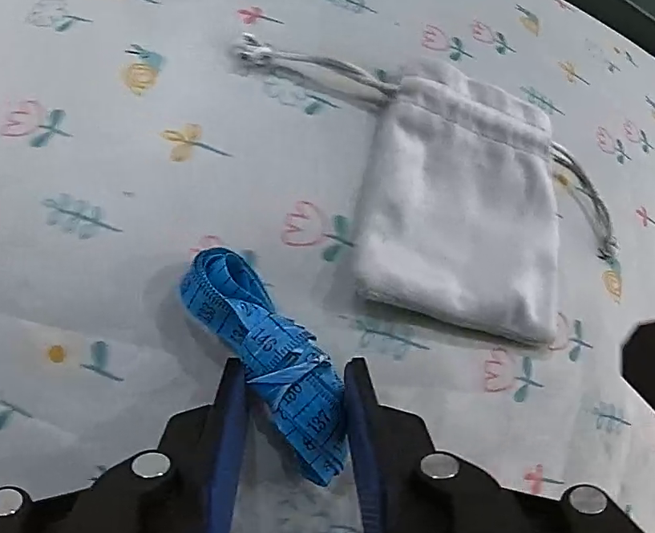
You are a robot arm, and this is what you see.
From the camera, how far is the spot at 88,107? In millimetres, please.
138 millimeters
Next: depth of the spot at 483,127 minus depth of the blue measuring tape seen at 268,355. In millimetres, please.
56 millimeters
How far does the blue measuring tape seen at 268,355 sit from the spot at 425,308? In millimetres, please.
52 millimeters
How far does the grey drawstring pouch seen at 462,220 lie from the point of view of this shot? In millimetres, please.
163 millimeters
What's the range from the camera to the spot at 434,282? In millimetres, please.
149 millimeters
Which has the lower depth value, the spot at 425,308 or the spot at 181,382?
the spot at 181,382
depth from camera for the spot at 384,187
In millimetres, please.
156 millimeters
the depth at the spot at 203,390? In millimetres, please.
124 millimeters
